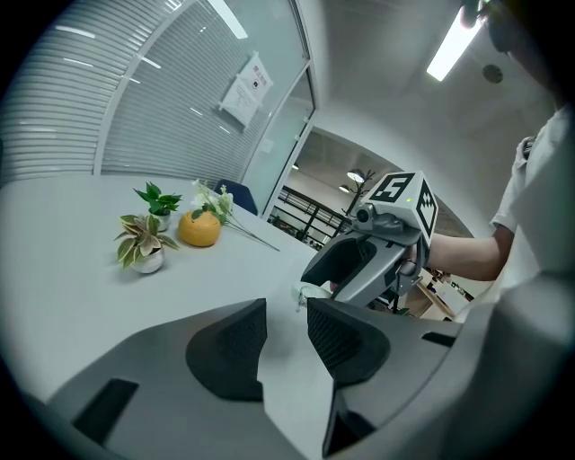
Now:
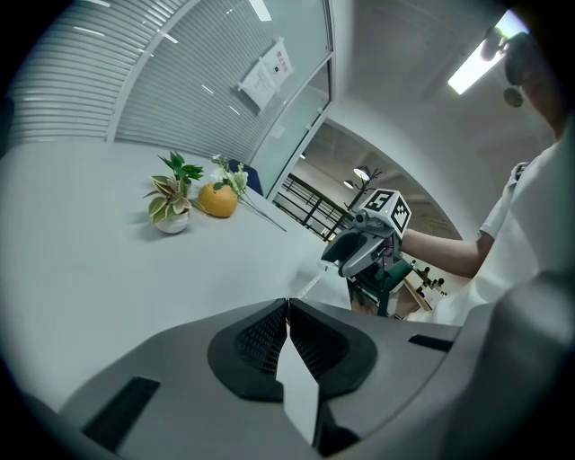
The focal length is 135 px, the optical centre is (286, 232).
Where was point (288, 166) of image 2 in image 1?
[282, 179]
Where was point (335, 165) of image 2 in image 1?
[329, 172]
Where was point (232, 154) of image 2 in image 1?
[222, 174]
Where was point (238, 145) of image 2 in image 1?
[229, 164]
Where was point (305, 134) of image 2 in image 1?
[294, 145]
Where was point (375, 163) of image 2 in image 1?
[367, 165]
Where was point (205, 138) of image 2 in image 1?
[192, 161]
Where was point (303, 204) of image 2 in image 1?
[301, 214]
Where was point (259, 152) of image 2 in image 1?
[249, 168]
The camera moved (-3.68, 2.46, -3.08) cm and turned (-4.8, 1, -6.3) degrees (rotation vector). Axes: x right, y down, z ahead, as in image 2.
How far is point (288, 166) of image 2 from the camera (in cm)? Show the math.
Match in image 1: (282, 179)
Lens distortion: small
Without the rotation = (282, 179) rotated by (4.8, -1, 6.3) degrees = (286, 165)
Parallax in x = 286 - 288 = -2 px, too small to triangulate
Estimated depth: about 204.9 cm
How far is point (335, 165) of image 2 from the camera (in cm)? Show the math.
Match in image 1: (329, 172)
Lens distortion: too large to triangulate
Estimated depth: about 283.3 cm
